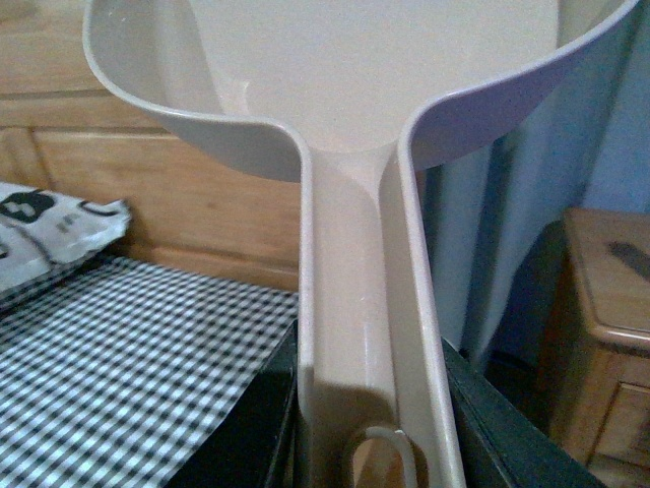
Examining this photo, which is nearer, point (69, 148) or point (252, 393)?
point (252, 393)

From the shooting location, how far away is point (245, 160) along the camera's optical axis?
0.133 meters

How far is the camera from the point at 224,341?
568mm

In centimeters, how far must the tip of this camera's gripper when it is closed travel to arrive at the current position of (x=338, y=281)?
1.5

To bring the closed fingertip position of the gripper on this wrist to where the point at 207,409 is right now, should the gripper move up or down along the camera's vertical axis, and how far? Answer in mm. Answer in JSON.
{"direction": "down", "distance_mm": 163}

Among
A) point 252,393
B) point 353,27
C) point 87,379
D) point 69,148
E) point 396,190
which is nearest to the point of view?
point 252,393

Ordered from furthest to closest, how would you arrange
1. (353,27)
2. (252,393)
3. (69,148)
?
(69,148) > (353,27) > (252,393)

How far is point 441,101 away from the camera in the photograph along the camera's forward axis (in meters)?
0.101

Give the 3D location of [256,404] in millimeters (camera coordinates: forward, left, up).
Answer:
(71, 12, -27)

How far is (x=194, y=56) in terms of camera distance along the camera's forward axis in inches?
8.38

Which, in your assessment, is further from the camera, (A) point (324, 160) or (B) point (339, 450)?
(A) point (324, 160)

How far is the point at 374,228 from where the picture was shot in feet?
0.378

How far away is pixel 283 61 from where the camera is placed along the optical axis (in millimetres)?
205

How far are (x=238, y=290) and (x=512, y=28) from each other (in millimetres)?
579

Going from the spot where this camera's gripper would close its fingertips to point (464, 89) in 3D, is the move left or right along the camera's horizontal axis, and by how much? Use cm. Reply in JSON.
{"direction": "right", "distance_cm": 2.6}

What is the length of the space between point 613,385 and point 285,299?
46.0 cm

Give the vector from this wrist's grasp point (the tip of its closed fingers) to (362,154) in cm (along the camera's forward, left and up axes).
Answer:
(2.7, -0.3, 5.2)

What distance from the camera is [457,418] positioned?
0.253 ft

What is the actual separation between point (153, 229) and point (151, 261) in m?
0.073

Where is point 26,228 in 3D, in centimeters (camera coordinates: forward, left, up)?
(70.2, 52.1, 3.7)

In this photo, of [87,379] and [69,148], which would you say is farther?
[69,148]

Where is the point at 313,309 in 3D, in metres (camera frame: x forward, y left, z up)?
(0.085, 0.002, -0.013)

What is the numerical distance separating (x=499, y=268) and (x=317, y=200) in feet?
2.528

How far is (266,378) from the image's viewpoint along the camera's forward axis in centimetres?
7.6

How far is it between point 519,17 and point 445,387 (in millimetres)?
180

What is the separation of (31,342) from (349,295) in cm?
66.3

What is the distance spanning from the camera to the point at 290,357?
8.2 centimetres
